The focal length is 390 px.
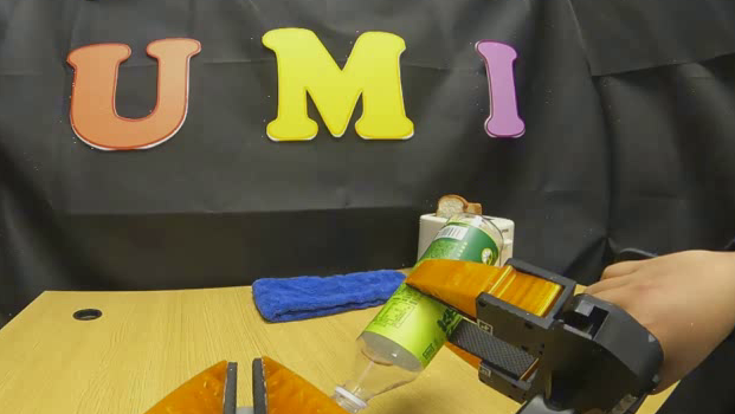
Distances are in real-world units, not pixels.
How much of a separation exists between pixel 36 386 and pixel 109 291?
417 millimetres

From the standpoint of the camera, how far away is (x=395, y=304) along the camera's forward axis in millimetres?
247

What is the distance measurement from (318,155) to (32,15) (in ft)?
2.626

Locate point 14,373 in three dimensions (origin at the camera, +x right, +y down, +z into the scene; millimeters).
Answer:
(-399, 243, 262)

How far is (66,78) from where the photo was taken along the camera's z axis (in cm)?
57.5

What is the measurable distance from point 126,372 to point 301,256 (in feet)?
1.501

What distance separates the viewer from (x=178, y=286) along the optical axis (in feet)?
2.243

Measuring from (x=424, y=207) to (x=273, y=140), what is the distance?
0.374 metres

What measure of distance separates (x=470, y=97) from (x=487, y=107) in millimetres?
54

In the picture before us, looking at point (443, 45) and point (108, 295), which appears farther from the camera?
point (443, 45)

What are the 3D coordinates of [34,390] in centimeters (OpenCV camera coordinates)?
(-34.2, 24.5, 24.7)

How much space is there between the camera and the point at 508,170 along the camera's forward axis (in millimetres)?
941

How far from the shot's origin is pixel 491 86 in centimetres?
89.9

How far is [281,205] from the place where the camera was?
2.423 feet

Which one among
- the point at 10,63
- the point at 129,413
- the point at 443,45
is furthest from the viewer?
the point at 443,45

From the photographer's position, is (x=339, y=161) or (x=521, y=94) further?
(x=521, y=94)

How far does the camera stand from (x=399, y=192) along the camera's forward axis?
2.730 feet

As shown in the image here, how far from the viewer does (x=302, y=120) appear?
2.480 feet

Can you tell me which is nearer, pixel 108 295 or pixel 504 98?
pixel 108 295

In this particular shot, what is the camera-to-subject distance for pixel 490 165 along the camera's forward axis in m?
0.919

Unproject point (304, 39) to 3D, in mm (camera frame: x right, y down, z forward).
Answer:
(-113, -420, 757)

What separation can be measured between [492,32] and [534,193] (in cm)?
49.7

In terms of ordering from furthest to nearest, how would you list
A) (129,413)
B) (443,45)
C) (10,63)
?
(443,45)
(10,63)
(129,413)
